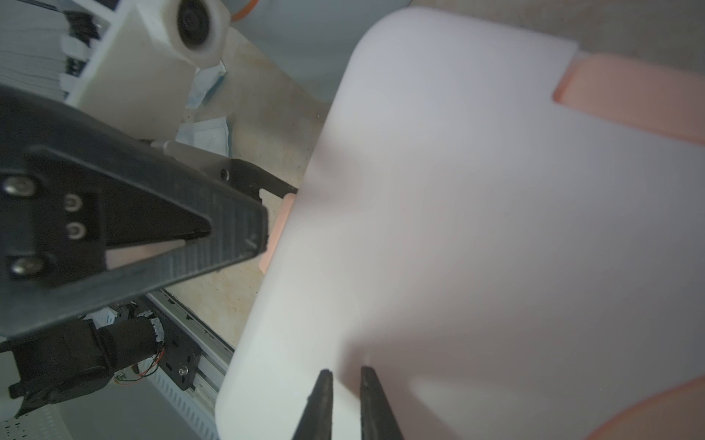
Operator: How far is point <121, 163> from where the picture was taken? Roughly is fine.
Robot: 7 cm
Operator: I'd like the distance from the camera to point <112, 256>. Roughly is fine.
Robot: 8 cm
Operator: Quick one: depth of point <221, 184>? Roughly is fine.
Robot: 7 cm
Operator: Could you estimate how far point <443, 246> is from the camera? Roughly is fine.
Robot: 8 cm
